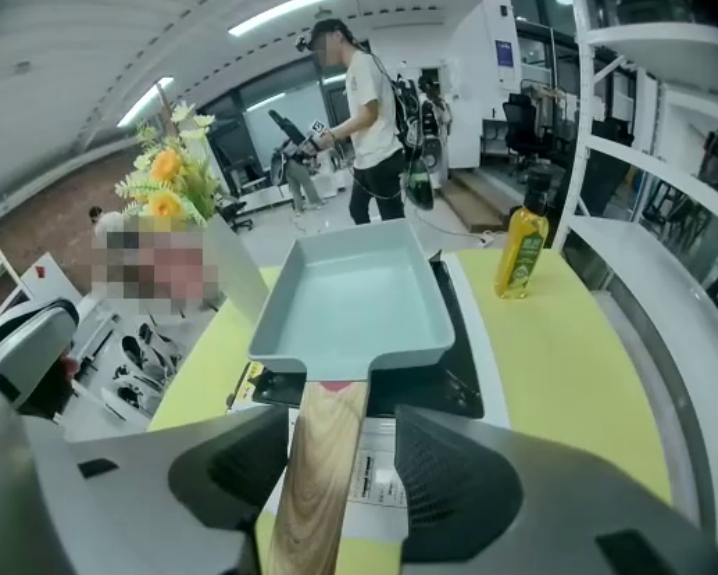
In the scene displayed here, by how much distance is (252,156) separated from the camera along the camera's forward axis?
3987 millimetres

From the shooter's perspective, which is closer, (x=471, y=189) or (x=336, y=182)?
(x=471, y=189)

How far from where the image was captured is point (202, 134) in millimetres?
210

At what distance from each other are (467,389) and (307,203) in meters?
3.88

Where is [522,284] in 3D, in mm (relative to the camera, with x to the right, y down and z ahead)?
(289, -11, 326)

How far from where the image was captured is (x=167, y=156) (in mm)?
162

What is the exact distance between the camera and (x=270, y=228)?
335.2cm

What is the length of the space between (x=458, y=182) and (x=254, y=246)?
3.30m

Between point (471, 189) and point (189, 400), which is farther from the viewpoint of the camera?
point (471, 189)

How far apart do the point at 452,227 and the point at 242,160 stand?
182.30 inches

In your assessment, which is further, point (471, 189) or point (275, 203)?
point (275, 203)

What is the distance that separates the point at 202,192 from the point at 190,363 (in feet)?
1.06

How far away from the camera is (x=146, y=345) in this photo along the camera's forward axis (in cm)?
112.8

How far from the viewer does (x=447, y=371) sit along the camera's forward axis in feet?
0.64

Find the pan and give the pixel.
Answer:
(357, 303)

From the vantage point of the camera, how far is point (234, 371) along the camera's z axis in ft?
1.01

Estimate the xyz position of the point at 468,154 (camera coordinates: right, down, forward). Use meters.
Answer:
(1.910, -2.299, 3.178)

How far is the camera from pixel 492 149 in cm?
318.8
